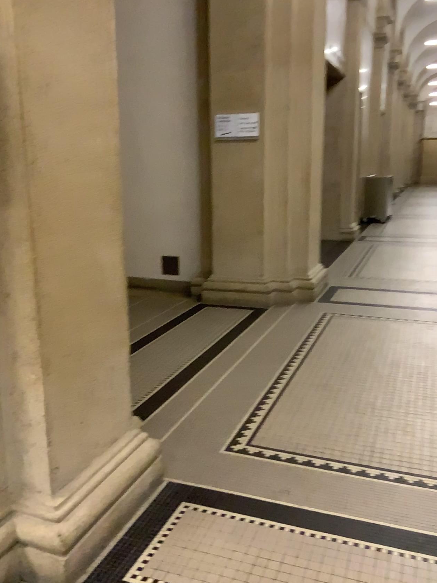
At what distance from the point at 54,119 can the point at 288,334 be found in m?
3.10

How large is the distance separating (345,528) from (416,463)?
2.06ft

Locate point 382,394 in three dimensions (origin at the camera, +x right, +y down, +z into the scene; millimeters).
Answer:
(974, 616, 3330)

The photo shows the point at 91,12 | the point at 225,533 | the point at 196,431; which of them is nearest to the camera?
the point at 91,12

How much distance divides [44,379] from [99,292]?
0.40m

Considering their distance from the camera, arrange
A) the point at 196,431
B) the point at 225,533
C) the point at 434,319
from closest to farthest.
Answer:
the point at 225,533
the point at 196,431
the point at 434,319

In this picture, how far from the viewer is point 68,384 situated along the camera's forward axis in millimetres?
1934

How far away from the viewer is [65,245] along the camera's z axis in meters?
1.86

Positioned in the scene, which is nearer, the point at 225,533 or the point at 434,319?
the point at 225,533

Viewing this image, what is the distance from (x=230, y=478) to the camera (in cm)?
248

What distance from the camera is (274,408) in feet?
10.4

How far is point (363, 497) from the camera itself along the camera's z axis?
2340mm

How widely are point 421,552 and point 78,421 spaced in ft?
4.31

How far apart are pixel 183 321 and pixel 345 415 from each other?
7.27 ft

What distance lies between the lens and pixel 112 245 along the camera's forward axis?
2120 mm

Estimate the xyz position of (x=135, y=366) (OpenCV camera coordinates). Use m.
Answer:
(-0.57, 0.52, 3.89)

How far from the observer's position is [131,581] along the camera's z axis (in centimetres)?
189

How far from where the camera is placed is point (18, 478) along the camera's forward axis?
1937mm

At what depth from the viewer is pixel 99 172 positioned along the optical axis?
201 centimetres

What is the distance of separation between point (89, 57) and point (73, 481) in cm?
148

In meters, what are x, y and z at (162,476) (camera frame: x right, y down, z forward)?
(-0.25, 0.82, 2.50)

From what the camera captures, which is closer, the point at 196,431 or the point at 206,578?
the point at 206,578
